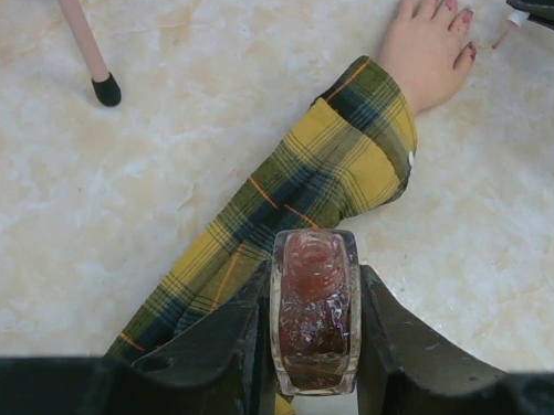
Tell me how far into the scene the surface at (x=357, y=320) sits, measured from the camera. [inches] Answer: About 4.2in.
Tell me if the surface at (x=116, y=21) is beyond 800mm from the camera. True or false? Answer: False
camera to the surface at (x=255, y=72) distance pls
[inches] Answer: The surface at (x=255, y=72) sits about 17.7in away.
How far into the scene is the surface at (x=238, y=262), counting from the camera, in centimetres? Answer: Depth: 33.1cm.
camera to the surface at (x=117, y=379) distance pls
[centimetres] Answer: 3.9cm.
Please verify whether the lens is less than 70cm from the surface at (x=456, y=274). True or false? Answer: True
